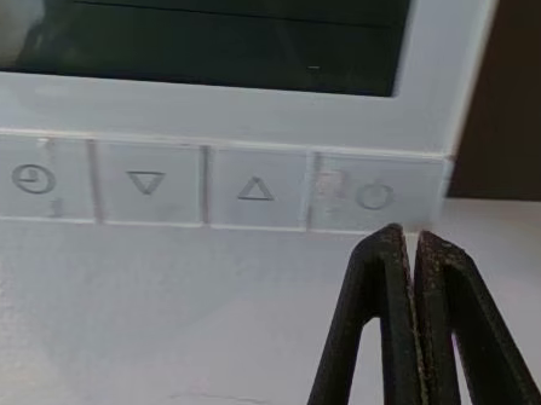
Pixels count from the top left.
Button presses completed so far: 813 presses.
From the camera's point of view, which is nearer: point <517, 236> or point <219, 63>?
Answer: point <219, 63>
please estimate depth for point <133, 96>
[inches] Leave out the unit.
Answer: 4
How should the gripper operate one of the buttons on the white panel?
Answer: It should keep its fingertips closed and press the centre of the button gently, then release it.
What's the distance to the power button at <374, 194> from the camera position, in inches? Leave out the unit.
Answer: 5
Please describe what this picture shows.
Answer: The picture shows a black gripper in front of a white control panel that has a dark screen and a row of buttons marked with symbols.
Which is further off, the up-arrow button at <255, 187> or point <119, 285>?
Answer: point <119, 285>
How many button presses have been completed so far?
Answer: 813 presses.
